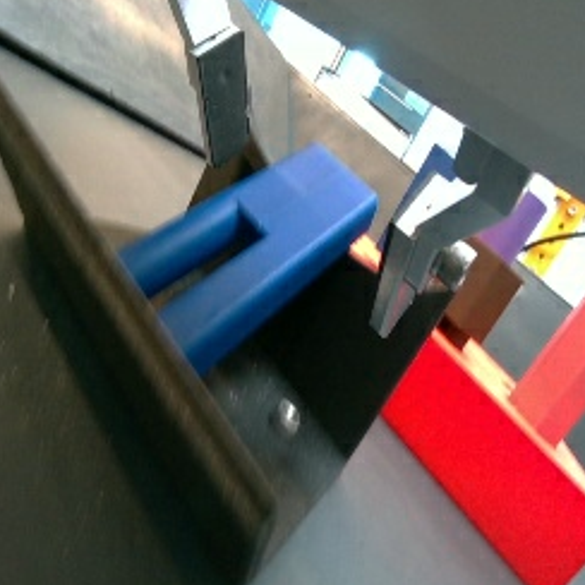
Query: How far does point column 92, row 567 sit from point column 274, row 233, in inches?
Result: 3.8 inches
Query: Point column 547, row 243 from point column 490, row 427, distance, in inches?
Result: 17.4 inches
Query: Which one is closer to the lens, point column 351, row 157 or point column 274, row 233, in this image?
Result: point column 274, row 233
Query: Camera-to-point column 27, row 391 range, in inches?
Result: 3.5 inches
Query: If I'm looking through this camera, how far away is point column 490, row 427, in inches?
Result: 8.2 inches
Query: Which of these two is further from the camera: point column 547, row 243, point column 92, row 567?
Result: point column 547, row 243
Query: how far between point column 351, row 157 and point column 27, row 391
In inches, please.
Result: 22.8 inches
